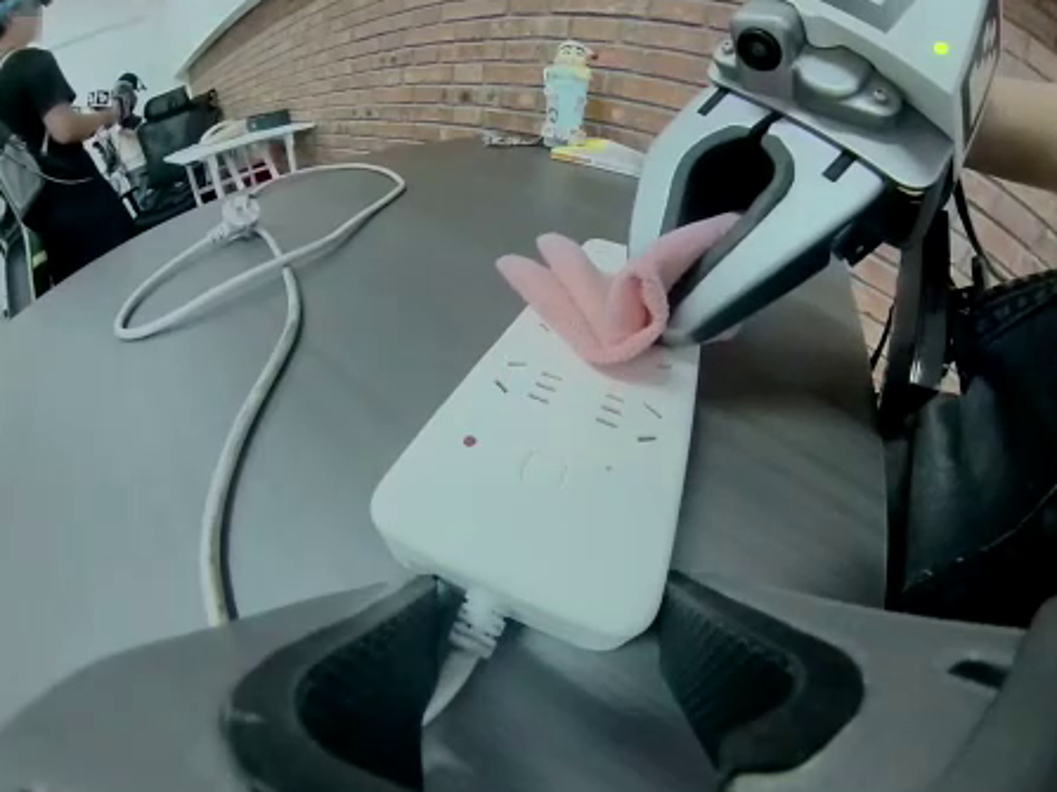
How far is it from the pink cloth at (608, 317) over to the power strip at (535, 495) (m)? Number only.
0.074

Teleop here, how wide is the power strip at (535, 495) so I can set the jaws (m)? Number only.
0.086

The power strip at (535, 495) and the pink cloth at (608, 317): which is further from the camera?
pink cloth

